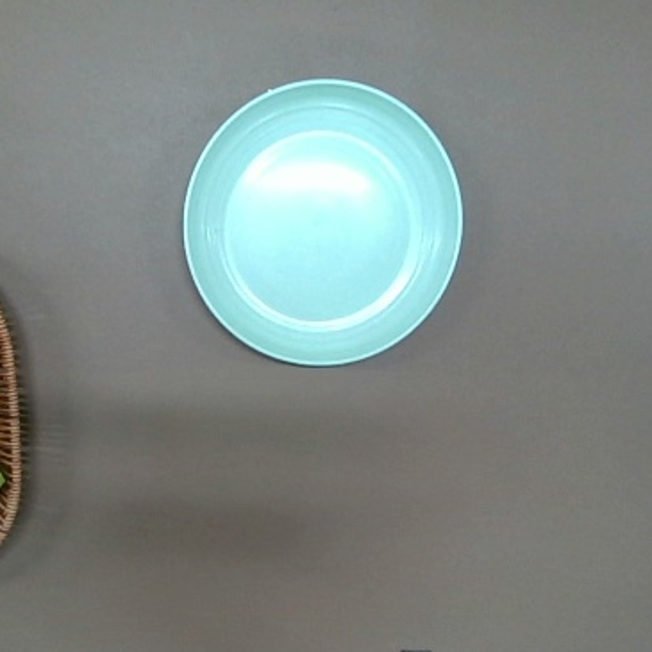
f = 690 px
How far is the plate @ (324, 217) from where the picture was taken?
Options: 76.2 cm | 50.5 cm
50.5 cm
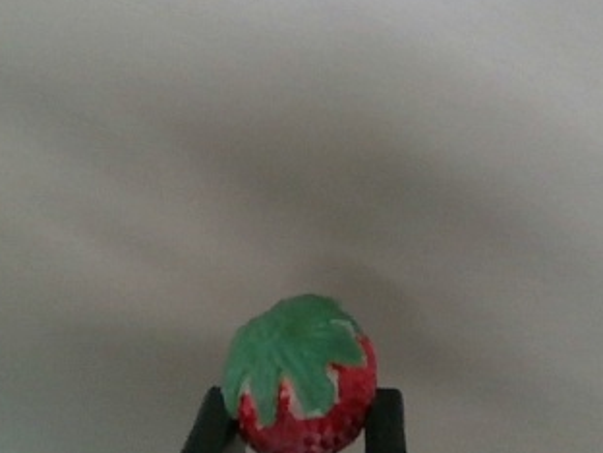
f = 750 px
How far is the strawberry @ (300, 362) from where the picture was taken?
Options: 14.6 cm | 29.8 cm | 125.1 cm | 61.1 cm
14.6 cm
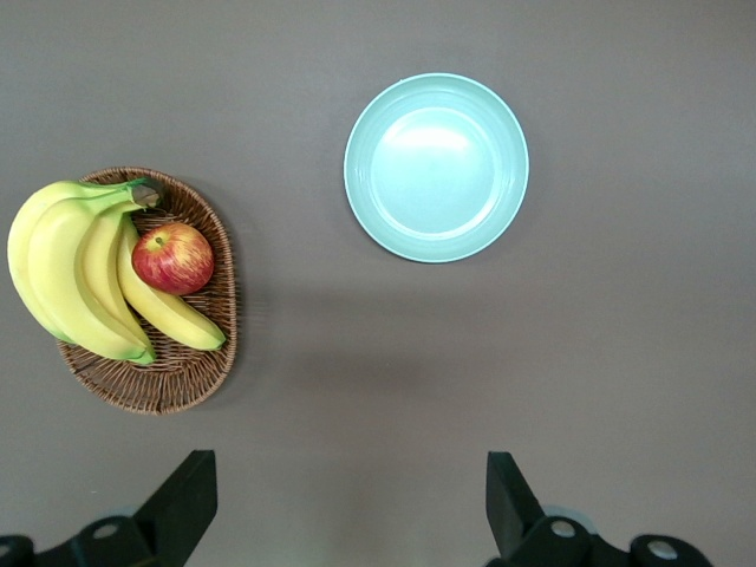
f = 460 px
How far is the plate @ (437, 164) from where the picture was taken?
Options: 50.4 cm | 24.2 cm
50.4 cm
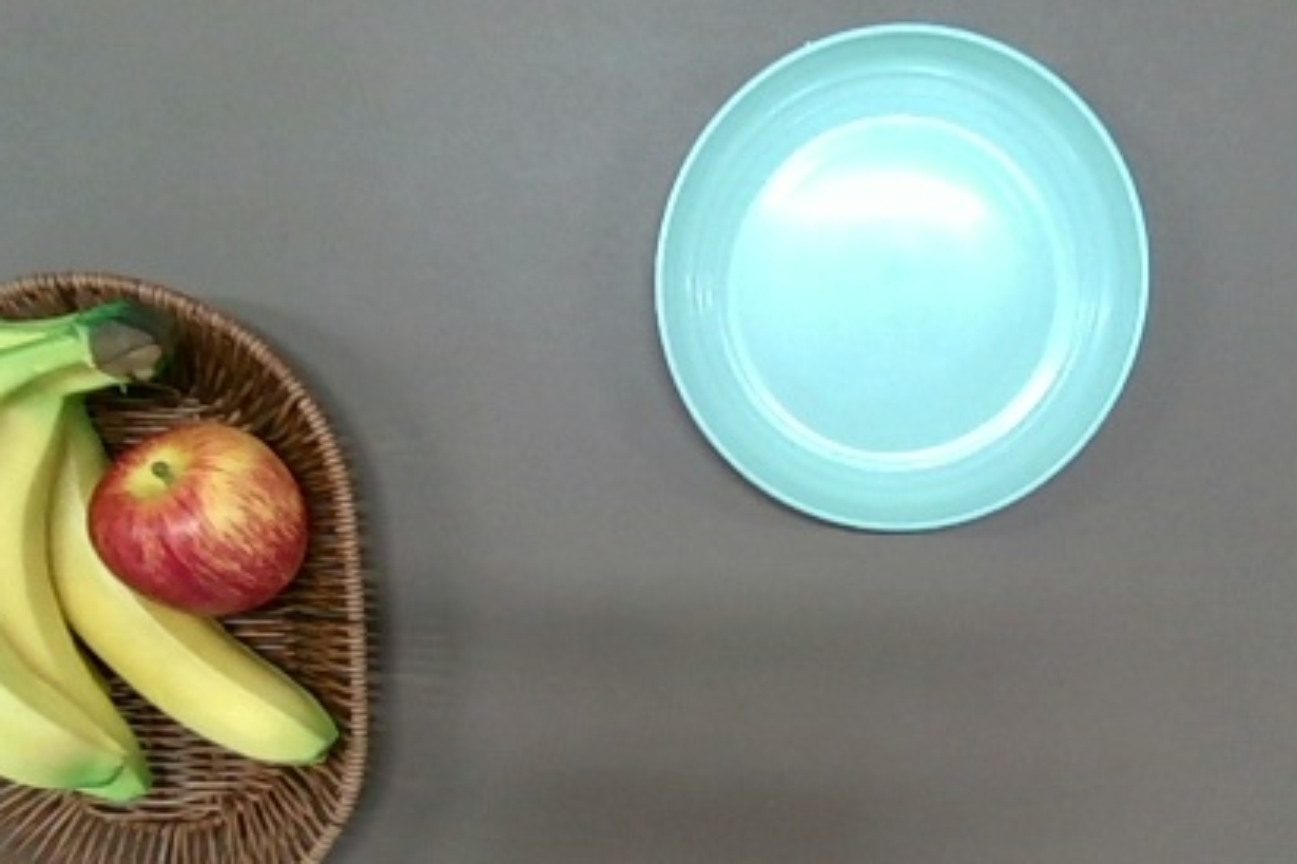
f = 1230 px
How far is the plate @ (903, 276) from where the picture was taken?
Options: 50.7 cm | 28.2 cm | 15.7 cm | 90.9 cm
50.7 cm
